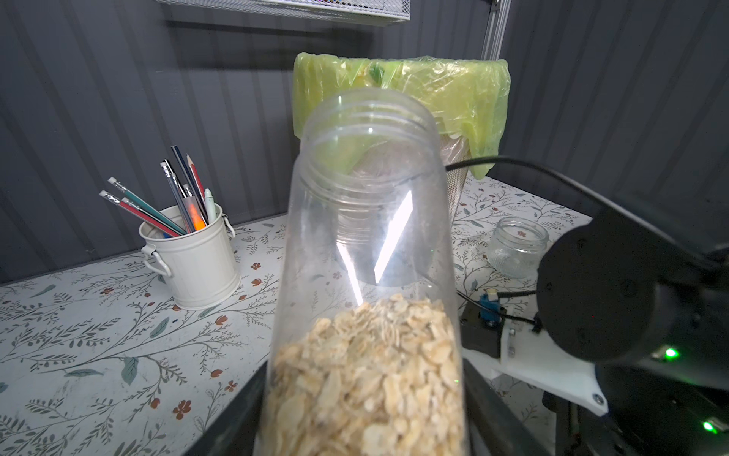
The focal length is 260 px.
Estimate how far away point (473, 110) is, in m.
0.27
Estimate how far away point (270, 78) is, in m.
0.50
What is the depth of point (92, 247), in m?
0.47
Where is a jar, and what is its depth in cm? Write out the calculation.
Position in the image: (520, 238)
Edges: (505, 275), (527, 219)
Apparent span = sqrt((527 - 505)**2 + (275 - 219)**2) = 60 px
Actual span ~ 9.8 cm
Distance from the camera = focal length * actual span / apparent span = 260 * 9.8 / 60 = 42.5 cm
